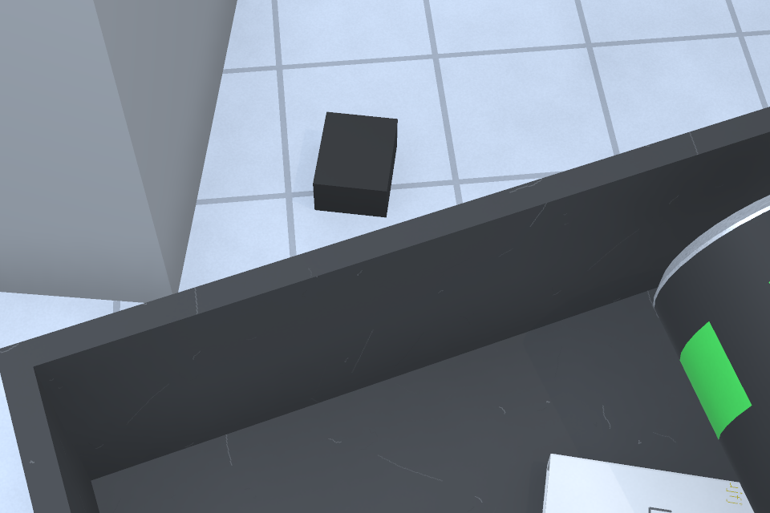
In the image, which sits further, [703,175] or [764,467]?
[703,175]

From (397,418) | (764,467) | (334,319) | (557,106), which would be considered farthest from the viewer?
(557,106)

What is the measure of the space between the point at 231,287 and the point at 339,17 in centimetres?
18.2

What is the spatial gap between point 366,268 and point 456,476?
7.9cm

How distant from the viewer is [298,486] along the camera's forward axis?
1.169 ft

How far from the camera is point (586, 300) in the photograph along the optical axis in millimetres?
382

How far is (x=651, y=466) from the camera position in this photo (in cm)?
36.1

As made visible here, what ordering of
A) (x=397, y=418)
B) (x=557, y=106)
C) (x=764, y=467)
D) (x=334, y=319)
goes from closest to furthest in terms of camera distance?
(x=764, y=467), (x=334, y=319), (x=397, y=418), (x=557, y=106)

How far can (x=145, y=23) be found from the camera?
0.326 meters

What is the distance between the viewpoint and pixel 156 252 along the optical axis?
1.201 ft

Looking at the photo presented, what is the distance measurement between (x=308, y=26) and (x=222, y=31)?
3.5 centimetres

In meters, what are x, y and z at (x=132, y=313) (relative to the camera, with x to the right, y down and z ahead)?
(-0.063, 0.014, 0.304)

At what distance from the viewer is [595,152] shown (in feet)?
1.401

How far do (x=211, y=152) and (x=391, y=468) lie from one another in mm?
134

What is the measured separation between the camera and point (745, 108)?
1.438 feet

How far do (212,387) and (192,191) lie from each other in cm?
9.0

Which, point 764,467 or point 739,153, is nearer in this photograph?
point 764,467

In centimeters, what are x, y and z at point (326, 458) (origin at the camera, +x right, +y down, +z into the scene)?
(-1.7, 6.0, 36.1)

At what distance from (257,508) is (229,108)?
15.2 centimetres

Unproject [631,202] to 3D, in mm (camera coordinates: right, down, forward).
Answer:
(69, -15, 341)

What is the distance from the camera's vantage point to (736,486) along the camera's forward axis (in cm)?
34.7

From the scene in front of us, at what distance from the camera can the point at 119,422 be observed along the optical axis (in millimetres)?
335

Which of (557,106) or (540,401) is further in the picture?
(557,106)
